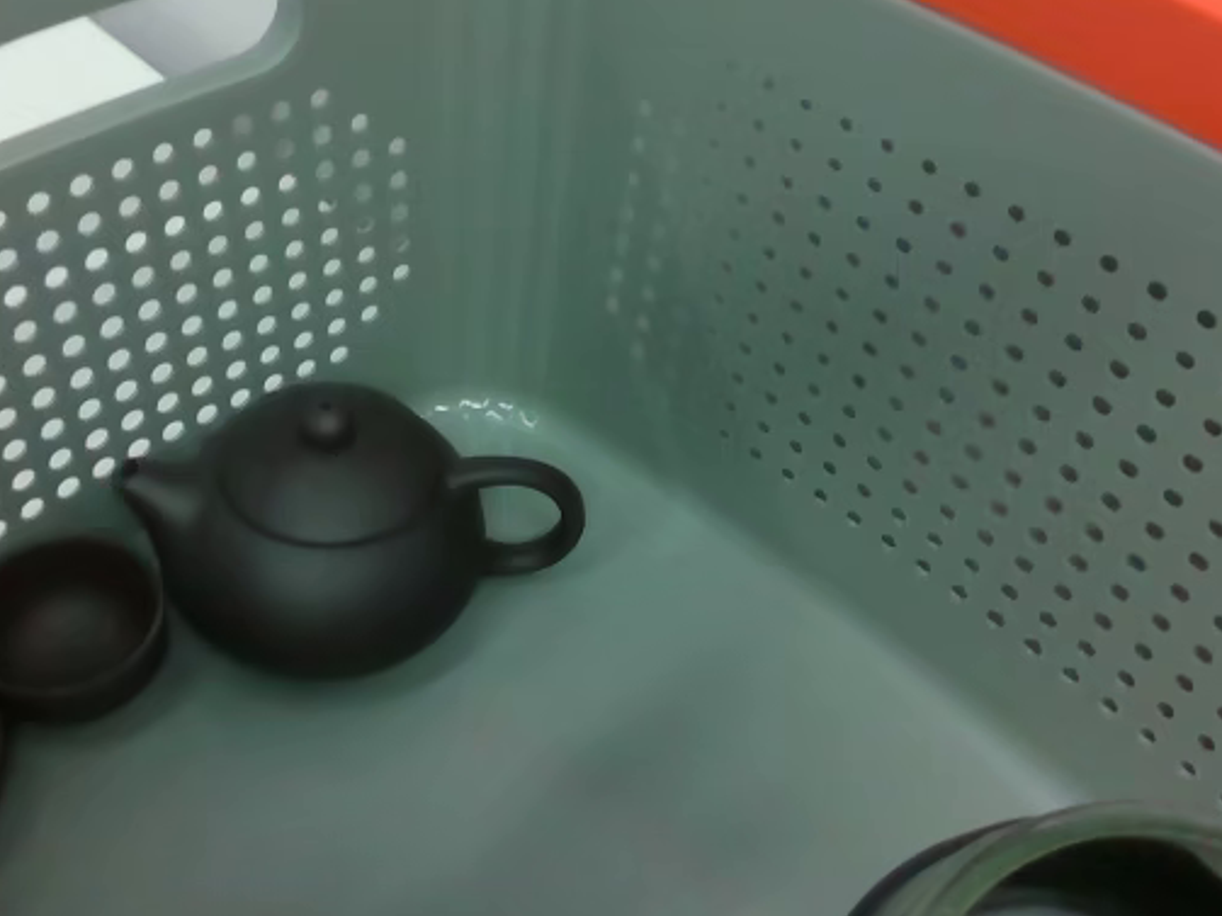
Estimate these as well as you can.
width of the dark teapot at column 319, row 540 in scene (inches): 3.3
